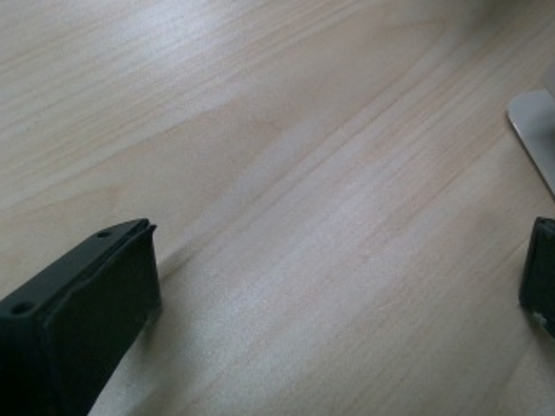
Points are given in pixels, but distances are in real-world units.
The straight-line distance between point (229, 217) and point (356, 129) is 5.1 cm.
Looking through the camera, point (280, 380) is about 9.2 cm away.
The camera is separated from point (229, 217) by 11.2 cm.
